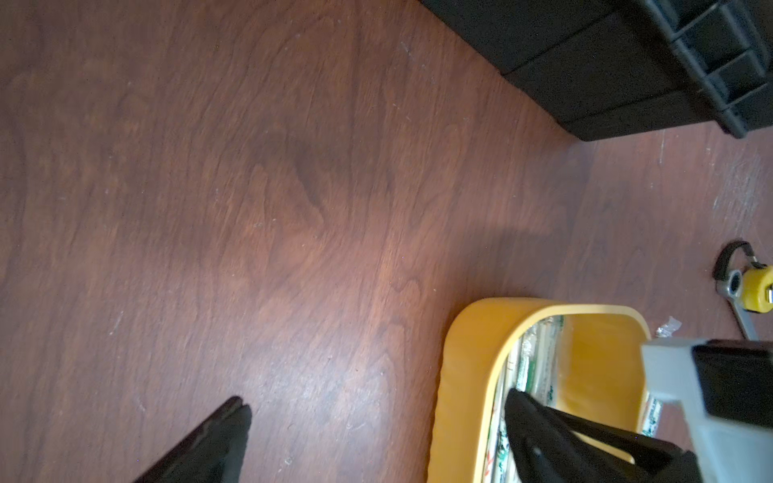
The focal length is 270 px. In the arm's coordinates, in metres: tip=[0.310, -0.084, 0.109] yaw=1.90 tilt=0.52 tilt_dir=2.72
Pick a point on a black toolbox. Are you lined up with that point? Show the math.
Black toolbox: at (624, 66)
Where the gripper would land: (330, 311)
Error right in the picture ≈ 0.161 m
Error up in the picture ≈ 0.140 m
Picture right, in the arm's axes = (cos(yaw), sin(yaw)) = (cos(1.90), sin(1.90)) = (-0.323, 0.946)
Picture up, in the arm's axes = (-sin(yaw), cos(yaw)) = (-0.946, -0.323)
Move = error right × picture right + error up × picture up = 0.161 × (-0.323, 0.946) + 0.140 × (-0.946, -0.323) = (-0.184, 0.107) m
New position = tip + move = (0.310, -0.084) + (-0.184, 0.107) = (0.126, 0.023) m
Length of the move = √((-0.184)² + 0.107²) = 0.213 m
Lined up (within 0.02 m)? 0.213 ≥ 0.02, so no
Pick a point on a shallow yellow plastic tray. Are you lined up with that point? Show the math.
Shallow yellow plastic tray: at (602, 389)
Where the gripper would land: (330, 311)
Error right in the picture ≈ 0.229 m
Error up in the picture ≈ -0.084 m
Picture right, in the arm's axes = (cos(yaw), sin(yaw)) = (cos(1.90), sin(1.90)) = (-0.323, 0.946)
Picture up, in the arm's axes = (-sin(yaw), cos(yaw)) = (-0.946, -0.323)
Move = error right × picture right + error up × picture up = 0.229 × (-0.323, 0.946) + (-0.084) × (-0.946, -0.323) = (0.005, 0.244) m
New position = tip + move = (0.310, -0.084) + (0.005, 0.244) = (0.315, 0.160) m
Length of the move = √(0.005² + 0.244²) = 0.244 m
Lined up (within 0.02 m)? 0.244 ≥ 0.02, so no
